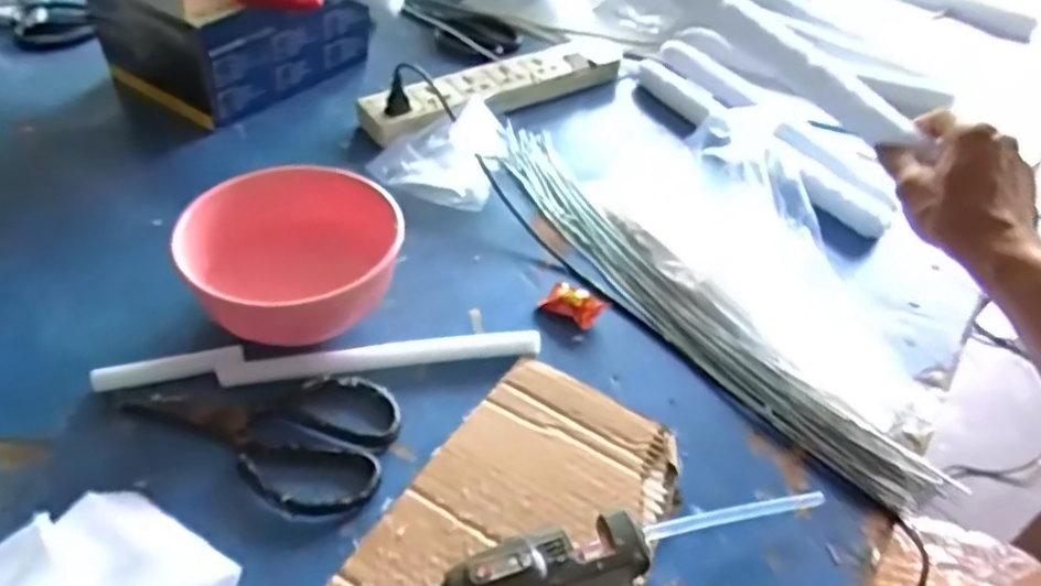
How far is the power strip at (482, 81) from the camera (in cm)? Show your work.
Opposite edges: (362, 124), (621, 52)
True size ≈ 28.4 cm
Size in the image = √((621 − 362)² + (124 − 52)²) = 269 px
Focal length ≈ 730 px
Depth = focal length × true size ÷ size in the image = 730 × 28.4 ÷ 269 = 77.1 cm
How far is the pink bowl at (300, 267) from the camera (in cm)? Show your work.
Opposite edges: (169, 241), (404, 239)
True size ≈ 16.8 cm
Size in the image = √((404 − 169)² + (241 − 239)²) = 235 px
Depth = focal length × true size ÷ size in the image = 730 × 16.8 ÷ 235 = 52.2 cm
